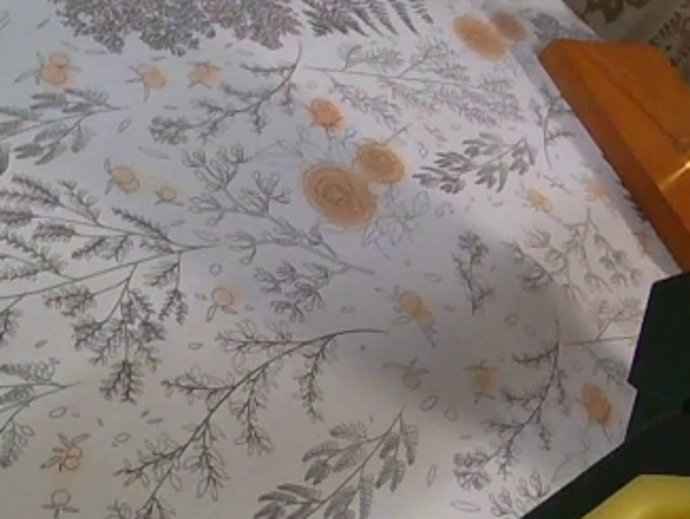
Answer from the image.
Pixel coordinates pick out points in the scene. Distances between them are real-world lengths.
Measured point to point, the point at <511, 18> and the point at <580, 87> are 8 centimetres apart.
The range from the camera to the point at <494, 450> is 36 centimetres.
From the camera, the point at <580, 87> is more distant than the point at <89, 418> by 28 centimetres.
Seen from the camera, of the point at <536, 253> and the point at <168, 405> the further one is the point at <536, 253>.
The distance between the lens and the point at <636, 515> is 11 centimetres.
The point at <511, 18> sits 61 centimetres from the camera.
